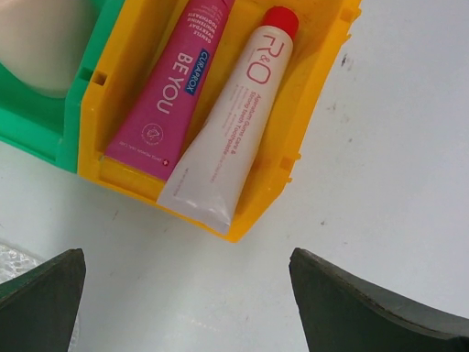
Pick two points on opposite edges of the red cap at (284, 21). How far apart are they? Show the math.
Actual size ≈ 2.4 cm
Edge pixels: (267, 13), (297, 27)
Size in the image = sqrt((297 - 267)^2 + (27 - 13)^2) = 33 px
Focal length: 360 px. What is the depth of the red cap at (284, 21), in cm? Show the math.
Distance from the camera = focal length * actual size / size in the image = 360 * 2.4 / 33 = 26.2 cm
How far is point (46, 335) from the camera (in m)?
0.11
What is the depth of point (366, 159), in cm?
27.8
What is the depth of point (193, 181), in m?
0.22
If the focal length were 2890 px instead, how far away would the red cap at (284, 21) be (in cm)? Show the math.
Distance from the camera = focal length * actual size / size in the image = 2890 * 2.4 / 33 = 210.2 cm
